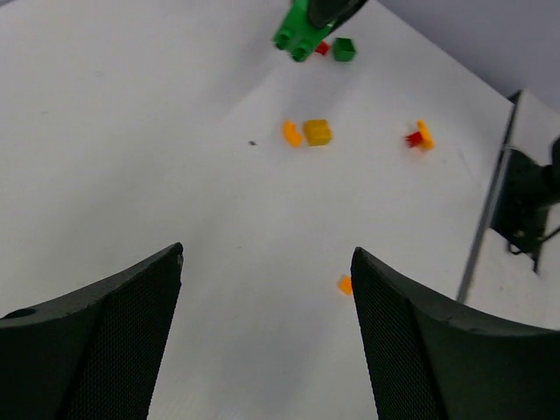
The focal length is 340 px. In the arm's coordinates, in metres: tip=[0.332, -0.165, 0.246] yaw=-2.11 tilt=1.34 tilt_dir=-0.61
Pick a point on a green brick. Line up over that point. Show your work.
Green brick: at (299, 37)
Spot straight below the gripper: (209, 322)
Error right in the image ≈ 0.027 m
Error up in the image ≈ 0.181 m
Image right, in the arm's axes = (cos(yaw), sin(yaw)) = (cos(-2.11), sin(-2.11)) = (-0.513, -0.858)
Image up, in the arm's axes = (-sin(yaw), cos(yaw)) = (0.858, -0.513)
Move = error right × image right + error up × image up = 0.027 × (-0.513, -0.858) + 0.181 × (0.858, -0.513) = (0.141, -0.116) m
Goal = tip + move = (0.332, -0.165) + (0.141, -0.116) = (0.473, -0.281) m
Length of the move = √(0.141² + (-0.116)²) = 0.183 m
Lined up to begin with (within 0.02 m)? 0.183 ≥ 0.02, so no
